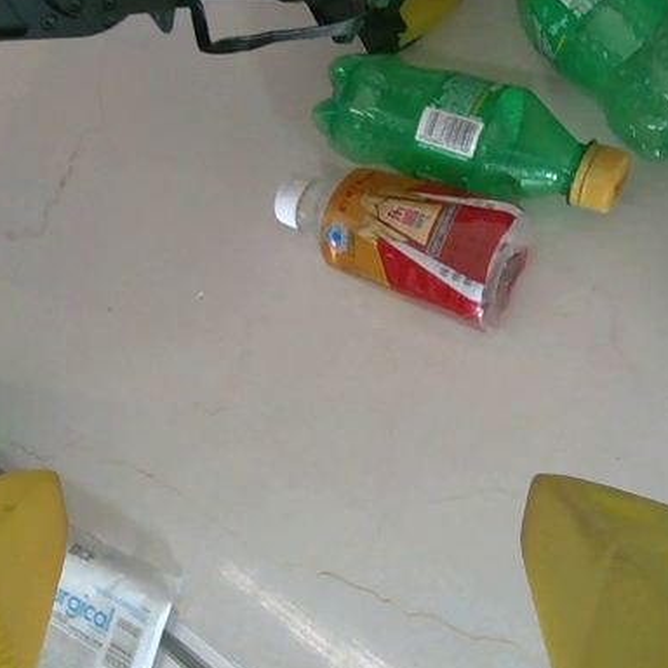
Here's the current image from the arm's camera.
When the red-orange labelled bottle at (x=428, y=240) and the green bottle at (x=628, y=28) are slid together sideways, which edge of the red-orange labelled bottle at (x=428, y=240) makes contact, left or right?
right
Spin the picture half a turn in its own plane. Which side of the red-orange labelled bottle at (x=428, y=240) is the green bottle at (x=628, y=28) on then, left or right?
left
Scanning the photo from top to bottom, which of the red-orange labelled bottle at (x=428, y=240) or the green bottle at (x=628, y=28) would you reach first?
the green bottle
